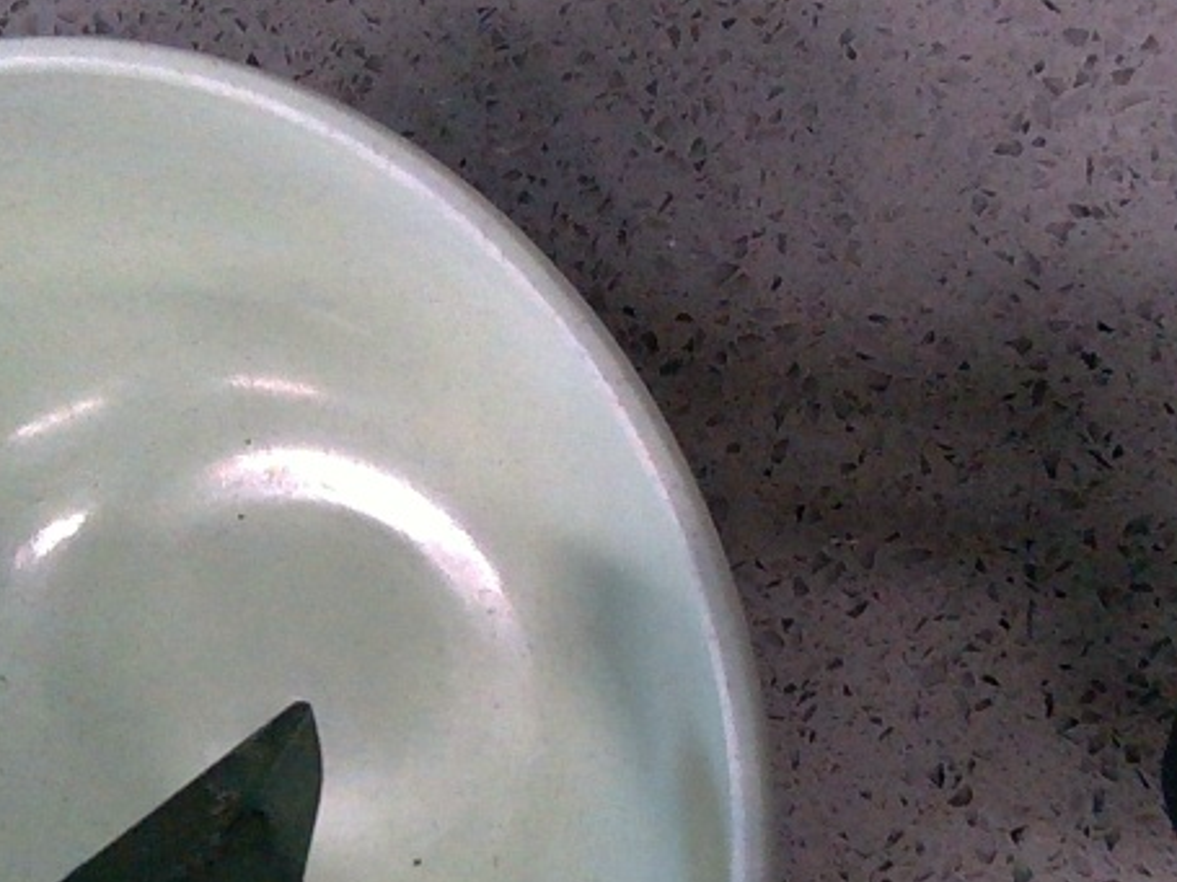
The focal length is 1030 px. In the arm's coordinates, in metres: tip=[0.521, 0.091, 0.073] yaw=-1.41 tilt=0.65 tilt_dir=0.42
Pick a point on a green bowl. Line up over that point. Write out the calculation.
Green bowl: at (213, 422)
Spot straight below the gripper: (718, 732)
Offset right in the image ≈ -0.070 m
Offset up in the image ≈ 0.036 m
Image right, in the arm's axes = (cos(yaw), sin(yaw)) = (cos(-1.41), sin(-1.41)) = (0.160, -0.987)
Image up, in the arm's axes = (-sin(yaw), cos(yaw)) = (0.987, 0.160)
Move = offset right × image right + offset up × image up = -0.070 × (0.160, -0.987) + 0.036 × (0.987, 0.160) = (0.024, 0.075) m
New position = tip + move = (0.521, 0.091) + (0.024, 0.075) = (0.545, 0.166) m
Length of the move = √(0.024² + 0.075²) = 0.079 m
Lined up before the move (within 0.02 m)? 0.079 ≥ 0.02, so no
